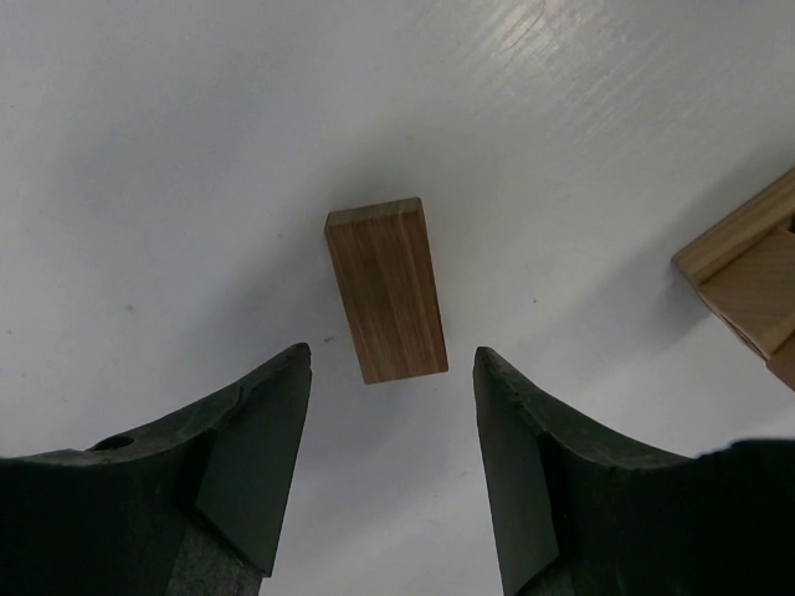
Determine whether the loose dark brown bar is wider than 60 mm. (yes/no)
No
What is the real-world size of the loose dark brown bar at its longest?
The physical length of the loose dark brown bar comes to roughly 60 mm.
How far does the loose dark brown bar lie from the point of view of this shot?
Looking through the camera, the loose dark brown bar is about 152 mm away.
